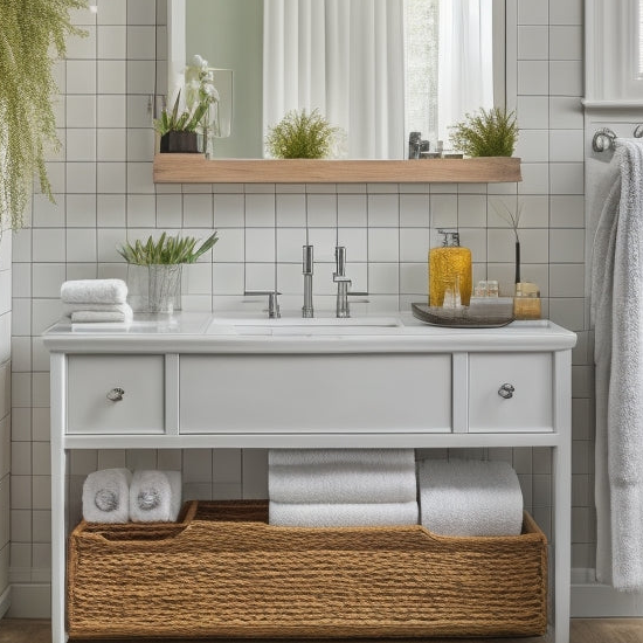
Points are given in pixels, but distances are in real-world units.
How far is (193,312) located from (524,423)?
954 mm

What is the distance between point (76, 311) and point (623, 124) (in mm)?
1527

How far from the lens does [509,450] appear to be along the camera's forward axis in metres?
2.67

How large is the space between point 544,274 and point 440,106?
1.78 ft

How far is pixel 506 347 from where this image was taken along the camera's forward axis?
89.2 inches

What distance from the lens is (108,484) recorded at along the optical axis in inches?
95.0

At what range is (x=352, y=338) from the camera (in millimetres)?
2251

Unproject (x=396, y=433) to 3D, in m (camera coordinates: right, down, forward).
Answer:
(0.18, 0.26, 2.28)

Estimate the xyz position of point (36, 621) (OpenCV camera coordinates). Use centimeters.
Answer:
(-76, 80, 266)

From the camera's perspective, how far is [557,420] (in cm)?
228

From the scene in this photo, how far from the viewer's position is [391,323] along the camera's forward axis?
250 cm

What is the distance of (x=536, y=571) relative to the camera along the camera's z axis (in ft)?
7.76

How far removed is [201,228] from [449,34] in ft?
2.81

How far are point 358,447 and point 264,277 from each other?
1.98 ft

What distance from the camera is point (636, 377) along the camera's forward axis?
2.36 meters

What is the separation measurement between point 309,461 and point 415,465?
10.8 inches

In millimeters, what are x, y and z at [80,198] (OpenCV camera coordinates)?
(-657, -337, 2637)

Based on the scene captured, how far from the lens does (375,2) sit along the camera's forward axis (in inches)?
101
